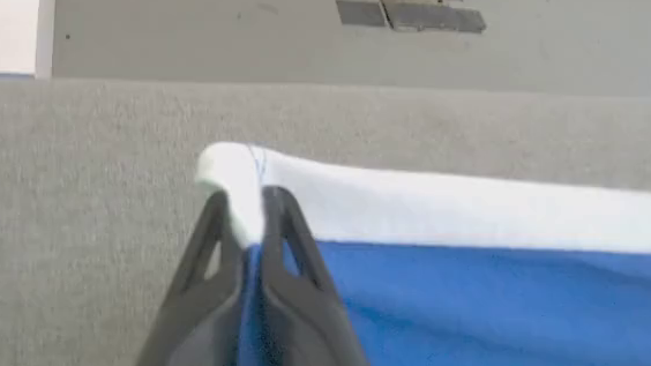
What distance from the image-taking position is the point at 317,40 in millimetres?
786

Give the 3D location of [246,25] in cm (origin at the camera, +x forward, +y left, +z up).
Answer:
(75.4, 10.8, 21.6)

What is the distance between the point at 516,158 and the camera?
31.2cm

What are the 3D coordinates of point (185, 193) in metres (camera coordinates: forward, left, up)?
(0.229, 0.059, -0.004)

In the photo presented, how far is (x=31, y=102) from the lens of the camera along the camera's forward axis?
233 millimetres

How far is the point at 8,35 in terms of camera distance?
1.532 ft

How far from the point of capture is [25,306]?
0.602ft

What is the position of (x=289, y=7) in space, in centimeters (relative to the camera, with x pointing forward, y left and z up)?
(79.5, 5.3, 25.1)

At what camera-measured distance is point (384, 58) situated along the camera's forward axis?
0.81m

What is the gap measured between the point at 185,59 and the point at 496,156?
0.49 metres

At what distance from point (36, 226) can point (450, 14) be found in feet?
2.67

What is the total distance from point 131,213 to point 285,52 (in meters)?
0.57

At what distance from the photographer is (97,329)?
7.42 inches

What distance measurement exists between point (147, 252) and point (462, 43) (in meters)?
0.77

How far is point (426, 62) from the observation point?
0.84 metres

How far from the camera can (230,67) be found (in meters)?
0.71
